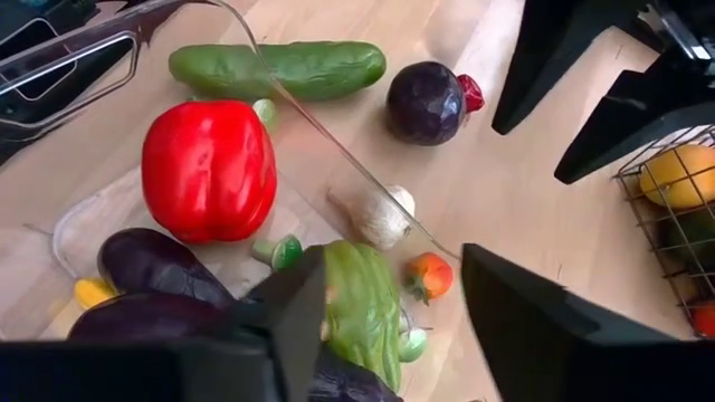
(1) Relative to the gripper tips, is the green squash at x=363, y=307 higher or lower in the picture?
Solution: lower
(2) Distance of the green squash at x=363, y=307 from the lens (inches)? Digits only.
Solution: 8.1
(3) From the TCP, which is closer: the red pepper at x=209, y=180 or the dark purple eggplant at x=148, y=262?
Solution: red pepper
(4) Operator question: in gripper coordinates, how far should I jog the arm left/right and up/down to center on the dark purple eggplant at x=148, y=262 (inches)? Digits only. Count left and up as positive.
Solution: [+4.9, -1.8]
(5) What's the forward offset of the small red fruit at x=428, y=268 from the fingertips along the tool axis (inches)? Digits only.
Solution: 4.9
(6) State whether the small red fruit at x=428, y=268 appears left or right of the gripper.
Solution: right
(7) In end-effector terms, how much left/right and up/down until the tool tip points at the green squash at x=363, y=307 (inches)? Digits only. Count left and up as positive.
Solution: [+0.2, -2.9]
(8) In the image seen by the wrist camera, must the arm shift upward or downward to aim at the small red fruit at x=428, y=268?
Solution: down
